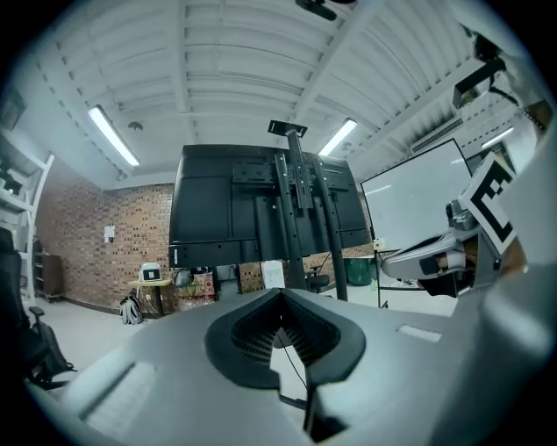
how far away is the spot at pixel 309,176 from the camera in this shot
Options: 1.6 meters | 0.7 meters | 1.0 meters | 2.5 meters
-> 0.7 meters
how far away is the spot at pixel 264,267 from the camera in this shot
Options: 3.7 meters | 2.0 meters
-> 2.0 meters
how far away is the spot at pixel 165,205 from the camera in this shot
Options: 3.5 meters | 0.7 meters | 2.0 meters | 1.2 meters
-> 2.0 meters
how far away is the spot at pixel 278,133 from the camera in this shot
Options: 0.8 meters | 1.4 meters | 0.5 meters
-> 0.8 meters
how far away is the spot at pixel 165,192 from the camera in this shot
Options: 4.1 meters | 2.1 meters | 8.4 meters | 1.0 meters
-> 2.1 meters
